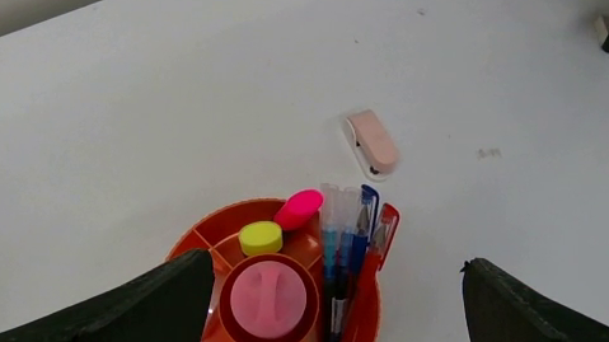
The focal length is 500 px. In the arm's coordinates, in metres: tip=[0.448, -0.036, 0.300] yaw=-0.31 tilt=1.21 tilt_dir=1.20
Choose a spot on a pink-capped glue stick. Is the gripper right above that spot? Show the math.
Pink-capped glue stick: pixel (301, 205)
Where the gripper would land: (306, 321)
Gap right in the picture ≈ -0.006 m
Gap up in the picture ≈ 0.071 m
Picture right, in the arm's axes = (cos(yaw), sin(yaw)) = (cos(-0.31), sin(-0.31)) = (0.952, -0.305)
Picture up, in the arm's axes = (-sin(yaw), cos(yaw)) = (0.305, 0.952)
Move = gap right × picture right + gap up × picture up = -0.006 × (0.952, -0.305) + 0.071 × (0.305, 0.952) = (0.016, 0.069) m
New position = tip + move = (0.448, -0.036) + (0.016, 0.069) = (0.464, 0.033) m
Length of the move = √(0.016² + 0.069²) = 0.071 m
Lined up (within 0.02 m)? 0.071 ≥ 0.02, so no
